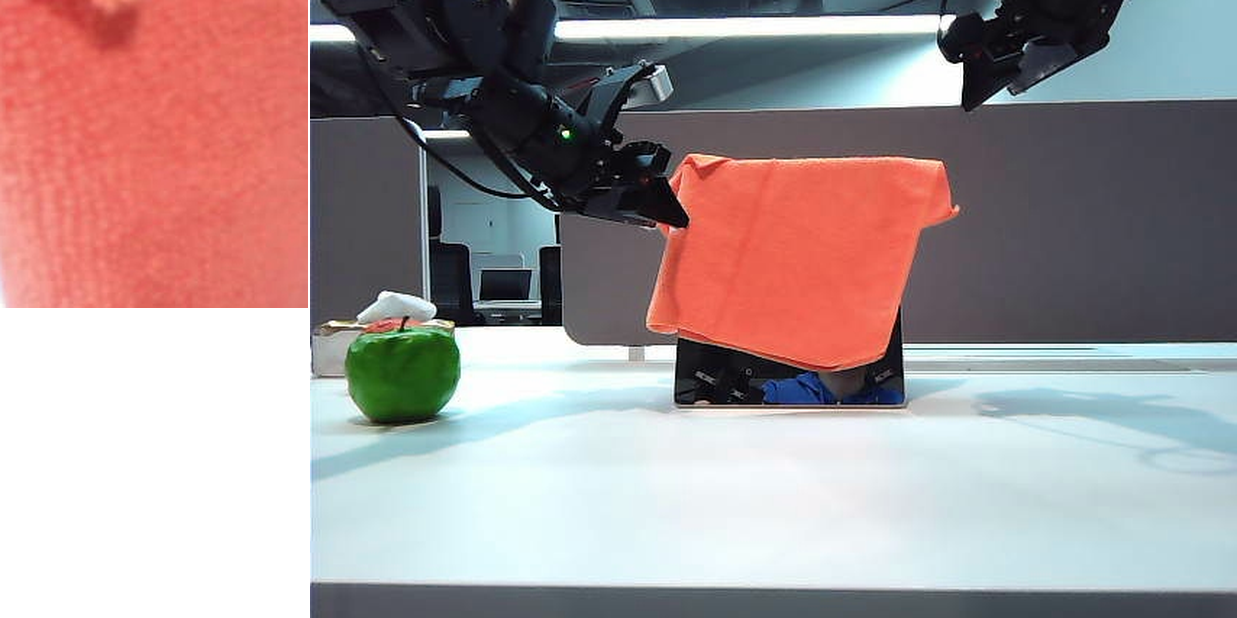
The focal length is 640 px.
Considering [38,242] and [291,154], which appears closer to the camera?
[38,242]

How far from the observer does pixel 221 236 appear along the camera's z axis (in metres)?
0.106

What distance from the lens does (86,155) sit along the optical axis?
0.085 m

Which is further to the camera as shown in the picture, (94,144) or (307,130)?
(307,130)

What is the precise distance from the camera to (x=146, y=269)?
9.7 centimetres

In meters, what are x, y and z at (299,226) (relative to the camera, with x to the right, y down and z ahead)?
(0.026, 0.013, 0.122)

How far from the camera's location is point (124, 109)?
8.7 cm

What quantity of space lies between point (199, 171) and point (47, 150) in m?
0.027

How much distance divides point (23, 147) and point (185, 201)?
2.9 centimetres

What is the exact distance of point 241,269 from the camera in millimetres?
112

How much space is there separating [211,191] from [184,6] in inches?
1.17

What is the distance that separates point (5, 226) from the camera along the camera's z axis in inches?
3.40

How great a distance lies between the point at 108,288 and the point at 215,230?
0.069 ft

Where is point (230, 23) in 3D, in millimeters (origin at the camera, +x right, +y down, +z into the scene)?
(11, -19, 94)

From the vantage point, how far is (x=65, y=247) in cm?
8.9

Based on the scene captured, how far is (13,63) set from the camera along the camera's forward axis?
77 millimetres

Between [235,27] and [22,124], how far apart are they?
0.117ft

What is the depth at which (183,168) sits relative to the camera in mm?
97

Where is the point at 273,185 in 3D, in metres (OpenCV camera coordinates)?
(0.020, 0.005, 0.112)

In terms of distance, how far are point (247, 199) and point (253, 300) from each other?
2.0 cm
